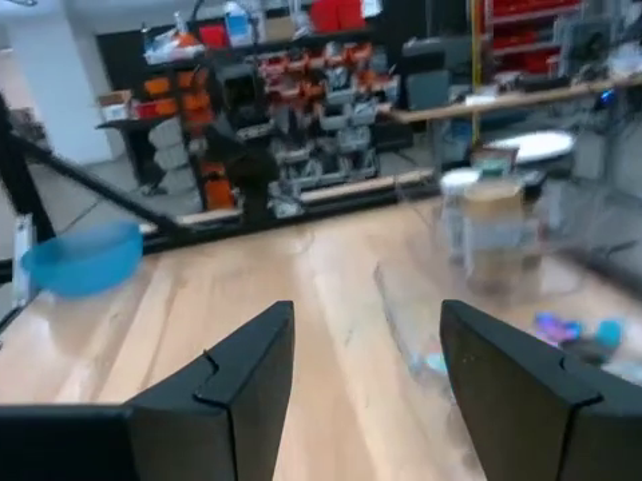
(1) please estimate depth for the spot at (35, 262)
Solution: I'd say 648 mm.
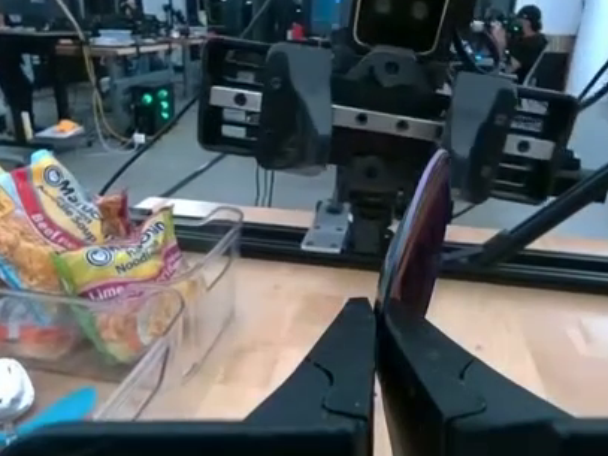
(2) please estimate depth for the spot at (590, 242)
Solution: I'd say 665 mm.
